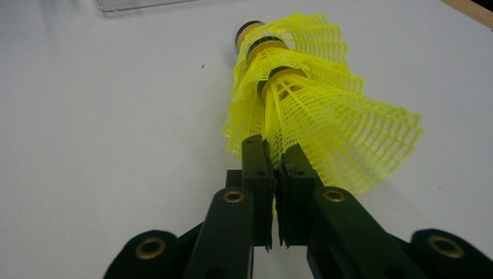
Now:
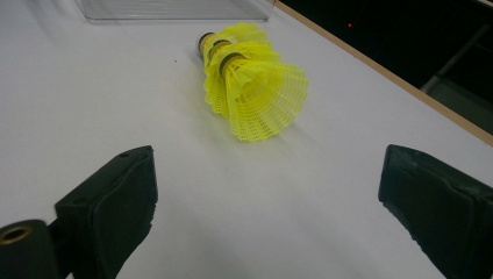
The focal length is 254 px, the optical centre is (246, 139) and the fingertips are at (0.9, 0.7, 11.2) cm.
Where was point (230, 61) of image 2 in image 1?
[276, 77]
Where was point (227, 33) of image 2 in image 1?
[279, 24]
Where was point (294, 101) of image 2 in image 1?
[384, 153]
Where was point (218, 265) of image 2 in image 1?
out of view
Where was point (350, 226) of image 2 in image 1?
out of view
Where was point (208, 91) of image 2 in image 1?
[236, 126]
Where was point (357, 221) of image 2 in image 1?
out of view
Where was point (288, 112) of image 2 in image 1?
[371, 169]
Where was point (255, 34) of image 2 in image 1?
[322, 29]
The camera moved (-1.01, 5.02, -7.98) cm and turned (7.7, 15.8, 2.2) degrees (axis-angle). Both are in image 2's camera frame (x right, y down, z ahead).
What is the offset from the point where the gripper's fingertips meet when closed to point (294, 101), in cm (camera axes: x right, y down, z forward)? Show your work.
Match in image 1: (384, 153)
Lens distortion: small
Without the rotation = (384, 153) rotated by (-7.7, -15.8, -2.2) degrees = (306, 181)
Disparity in y = 181 − 101 = 80 px
Pixels from centre = 181 − 139 = 42 px
Depth = (focal length × move down − pixels from centre × move ahead) ÷ disparity = (254 × 5.02 − 42 × (-7.98)) ÷ 80 = (1275.08 − (-335.16)) ÷ 80 = 1610.24 ÷ 80 = 20.1 cm
Right of the camera = (x − centre x) × depth ÷ focal length = (294 − 246) × 20.1 ÷ 254 = 3.8 cm
Down from the camera = (y − centre y) × depth ÷ focal length = (101 − 139) × 20.1 ÷ 254 = -3.0 cm
Offset = (right, down, depth) − fingertips = (3.8, -3.0, 20.1) − (0.9, 0.7, 11.2) = (2.9, -3.7, 8.9) cm
If I closed now, would that point be between the fingertips? no
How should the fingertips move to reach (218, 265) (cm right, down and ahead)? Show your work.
Match in image 1: out of view, so can't triangulate
Depth by eye ≈ 12.7 cm
Right of the camera = (x − centre x) × depth ÷ focal length = (218 − 246) × 12.7 ÷ 254 = -1.4 cm
Down from the camera = (y − centre y) × depth ÷ focal length = (265 − 139) × 12.7 ÷ 254 = 6.3 cm
Offset = (right, down, depth) − fingertips = (-1.4, 6.3, 12.7) − (0.9, 0.7, 11.2) = (-2.3, 5.6, 1.5) cm
If I closed now, would that point be between the fingertips? no
